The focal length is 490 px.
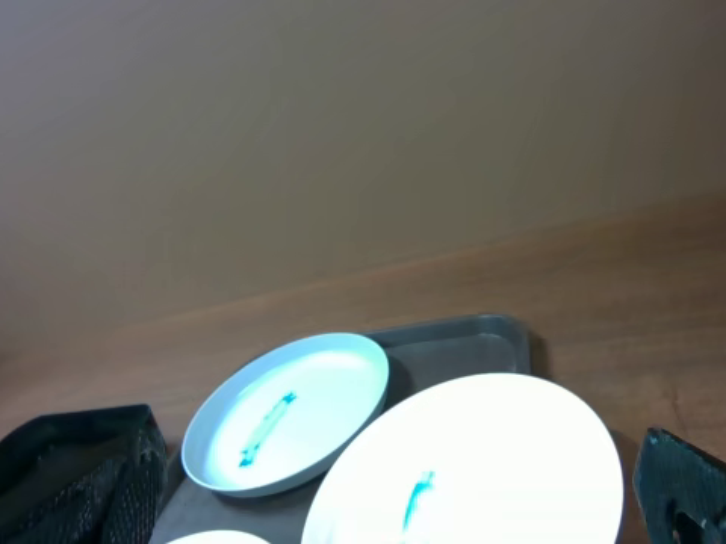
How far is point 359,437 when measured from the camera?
34.5 centimetres

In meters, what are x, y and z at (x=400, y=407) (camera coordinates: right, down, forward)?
(0.027, 0.097, 0.353)

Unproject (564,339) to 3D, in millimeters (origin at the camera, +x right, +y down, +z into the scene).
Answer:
(169, 56, 396)

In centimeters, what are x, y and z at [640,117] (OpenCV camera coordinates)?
(29.8, -16.6, 50.1)

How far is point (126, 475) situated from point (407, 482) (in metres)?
0.262

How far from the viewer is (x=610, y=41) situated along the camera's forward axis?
47.4 cm

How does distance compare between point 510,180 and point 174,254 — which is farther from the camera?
point 174,254

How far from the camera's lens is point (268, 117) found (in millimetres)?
594

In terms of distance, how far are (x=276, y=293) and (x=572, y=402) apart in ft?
1.614

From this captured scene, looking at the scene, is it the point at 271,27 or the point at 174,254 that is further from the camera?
the point at 174,254

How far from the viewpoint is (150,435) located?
0.307ft

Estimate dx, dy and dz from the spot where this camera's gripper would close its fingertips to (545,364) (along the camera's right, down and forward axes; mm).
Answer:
(137, 39, 283)

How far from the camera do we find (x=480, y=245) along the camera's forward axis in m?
0.613

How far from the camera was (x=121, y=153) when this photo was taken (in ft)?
2.169

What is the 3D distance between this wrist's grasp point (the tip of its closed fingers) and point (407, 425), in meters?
0.264

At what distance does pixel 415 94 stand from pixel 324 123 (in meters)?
0.113

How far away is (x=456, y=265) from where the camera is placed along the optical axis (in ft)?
1.933

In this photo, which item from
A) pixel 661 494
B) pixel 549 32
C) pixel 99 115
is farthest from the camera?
pixel 99 115

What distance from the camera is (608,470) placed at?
25.6 centimetres

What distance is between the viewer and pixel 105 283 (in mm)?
780

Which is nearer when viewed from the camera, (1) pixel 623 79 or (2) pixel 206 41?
(1) pixel 623 79

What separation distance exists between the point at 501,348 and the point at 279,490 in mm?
210

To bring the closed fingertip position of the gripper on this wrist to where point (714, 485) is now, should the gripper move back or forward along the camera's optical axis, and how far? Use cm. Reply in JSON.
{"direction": "back", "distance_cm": 2.6}

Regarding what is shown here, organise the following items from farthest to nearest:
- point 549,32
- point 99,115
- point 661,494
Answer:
point 99,115, point 549,32, point 661,494

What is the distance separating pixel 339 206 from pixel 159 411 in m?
0.312

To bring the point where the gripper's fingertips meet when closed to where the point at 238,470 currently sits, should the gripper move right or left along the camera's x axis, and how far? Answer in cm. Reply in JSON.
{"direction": "left", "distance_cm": 10.5}

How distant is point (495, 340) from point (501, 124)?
0.833 feet
